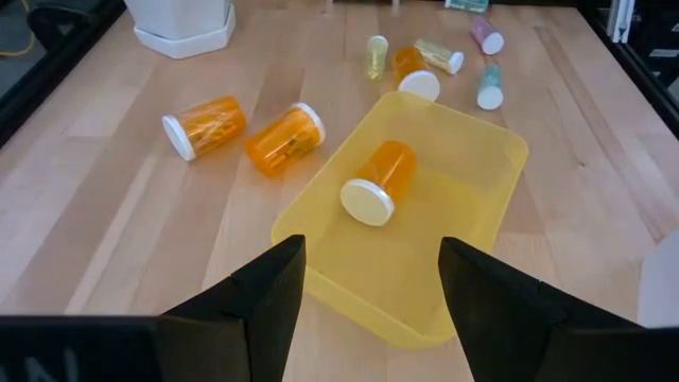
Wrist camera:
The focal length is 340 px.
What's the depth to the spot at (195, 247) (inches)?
Close to 11.2 inches.

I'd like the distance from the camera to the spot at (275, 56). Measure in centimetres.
I'd estimate 45.4 centimetres.

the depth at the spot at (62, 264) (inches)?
Its depth is about 10.6 inches.

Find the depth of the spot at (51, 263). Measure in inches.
The spot at (51, 263) sits about 10.7 inches away.

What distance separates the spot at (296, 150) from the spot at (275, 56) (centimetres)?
I get 19.6 centimetres.

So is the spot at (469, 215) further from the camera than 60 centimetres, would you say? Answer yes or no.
No

